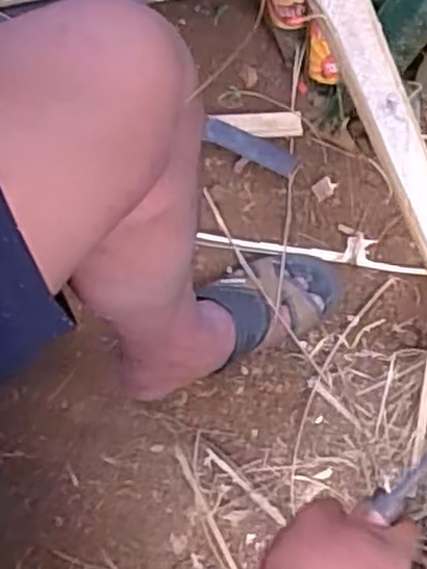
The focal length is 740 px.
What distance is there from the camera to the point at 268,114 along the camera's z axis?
979 millimetres

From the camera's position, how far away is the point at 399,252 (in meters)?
0.91

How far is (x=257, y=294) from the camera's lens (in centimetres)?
86.7

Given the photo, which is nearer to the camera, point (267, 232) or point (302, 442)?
point (302, 442)

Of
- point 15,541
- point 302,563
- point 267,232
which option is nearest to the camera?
point 302,563

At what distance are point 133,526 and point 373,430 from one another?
0.28 metres

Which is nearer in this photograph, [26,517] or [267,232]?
[26,517]

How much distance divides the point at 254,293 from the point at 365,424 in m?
0.19

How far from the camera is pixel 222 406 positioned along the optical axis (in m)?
0.88

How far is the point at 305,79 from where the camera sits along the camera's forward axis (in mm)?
1003

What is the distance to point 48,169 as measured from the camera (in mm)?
479

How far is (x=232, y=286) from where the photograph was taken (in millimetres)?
880

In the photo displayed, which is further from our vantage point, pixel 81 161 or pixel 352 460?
pixel 352 460

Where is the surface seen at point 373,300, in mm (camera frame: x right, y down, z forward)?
(196, 19, 902)

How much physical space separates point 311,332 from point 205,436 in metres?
0.17

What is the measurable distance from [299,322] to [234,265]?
0.12 metres

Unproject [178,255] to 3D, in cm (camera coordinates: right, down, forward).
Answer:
(-2.8, -2.5, 61.7)

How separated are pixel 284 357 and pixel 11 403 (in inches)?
12.33

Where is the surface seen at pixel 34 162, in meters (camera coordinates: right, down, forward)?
(-0.112, -0.078, 0.476)

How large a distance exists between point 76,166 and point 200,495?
0.48 m

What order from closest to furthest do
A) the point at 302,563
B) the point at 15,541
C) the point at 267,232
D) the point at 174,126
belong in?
1. the point at 302,563
2. the point at 174,126
3. the point at 15,541
4. the point at 267,232

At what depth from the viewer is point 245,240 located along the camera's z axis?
36.96 inches

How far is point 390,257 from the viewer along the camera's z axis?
2.994ft
